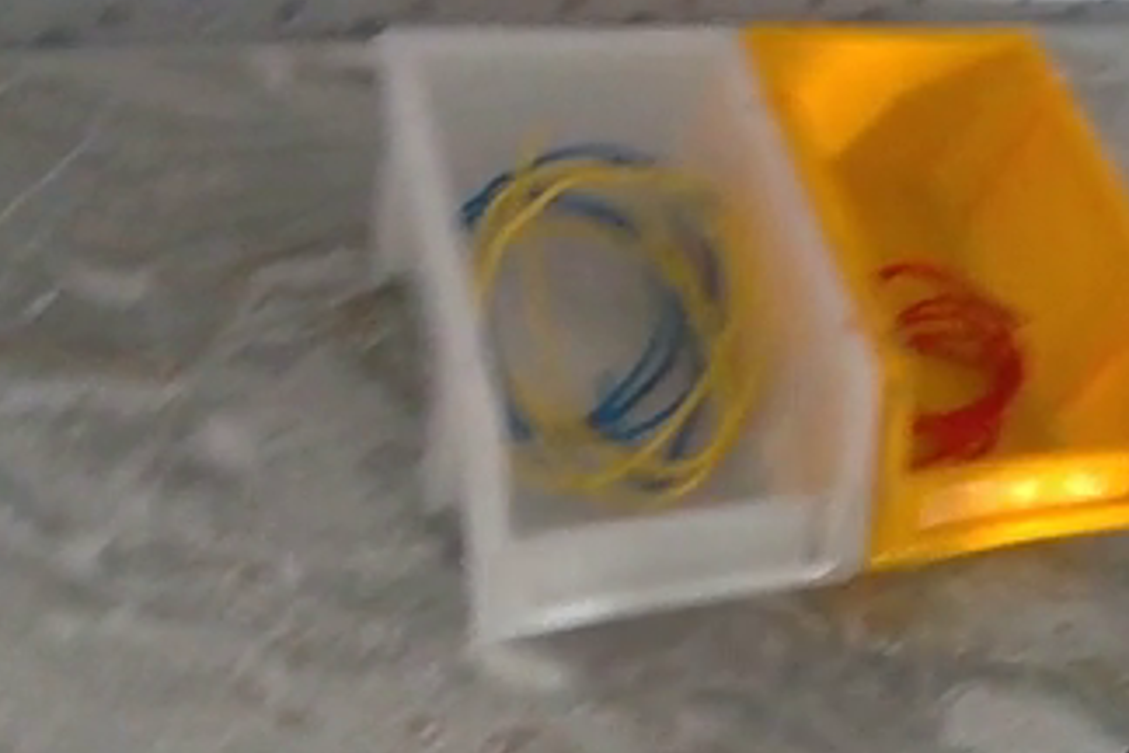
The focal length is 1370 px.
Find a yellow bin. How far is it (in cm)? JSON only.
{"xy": [1116, 298], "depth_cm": 46.5}
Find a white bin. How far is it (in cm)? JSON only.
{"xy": [656, 566], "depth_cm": 39.0}
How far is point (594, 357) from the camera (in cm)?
45.8
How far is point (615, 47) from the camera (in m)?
0.445
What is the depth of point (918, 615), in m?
0.447
